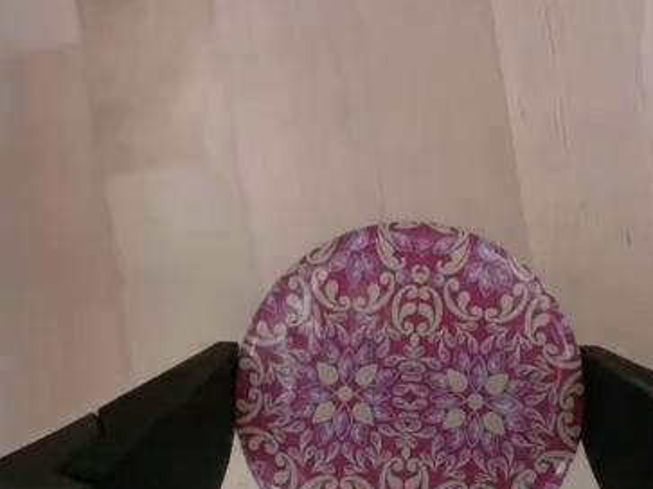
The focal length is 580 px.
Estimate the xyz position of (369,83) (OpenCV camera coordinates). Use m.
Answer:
(0.015, -0.055, 0.201)

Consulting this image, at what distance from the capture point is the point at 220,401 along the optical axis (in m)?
0.092

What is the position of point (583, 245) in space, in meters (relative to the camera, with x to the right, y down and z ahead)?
(0.088, 0.000, 0.194)

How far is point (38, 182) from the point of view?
20.6 cm

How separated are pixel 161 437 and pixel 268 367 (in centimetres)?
3.4

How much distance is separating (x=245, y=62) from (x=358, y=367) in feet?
0.445

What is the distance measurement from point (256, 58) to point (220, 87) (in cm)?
1.6

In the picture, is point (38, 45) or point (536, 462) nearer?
point (536, 462)

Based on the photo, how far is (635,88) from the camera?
0.196 meters

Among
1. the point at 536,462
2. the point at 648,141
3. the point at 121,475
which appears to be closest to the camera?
the point at 121,475

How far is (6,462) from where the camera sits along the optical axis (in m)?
0.063

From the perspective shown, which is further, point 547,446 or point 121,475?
point 547,446

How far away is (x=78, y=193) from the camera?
20.5 centimetres

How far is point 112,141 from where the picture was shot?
205 millimetres

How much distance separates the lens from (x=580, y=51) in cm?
19.7

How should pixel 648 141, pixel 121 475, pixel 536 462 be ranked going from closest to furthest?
pixel 121 475 → pixel 536 462 → pixel 648 141

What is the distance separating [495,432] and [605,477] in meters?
0.019

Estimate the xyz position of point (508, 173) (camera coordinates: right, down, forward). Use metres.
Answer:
(0.062, -0.024, 0.197)

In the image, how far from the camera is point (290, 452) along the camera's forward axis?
10.2 centimetres

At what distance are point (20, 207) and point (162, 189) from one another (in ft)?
0.165

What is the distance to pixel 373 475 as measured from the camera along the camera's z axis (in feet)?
0.332

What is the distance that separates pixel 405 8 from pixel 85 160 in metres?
0.122
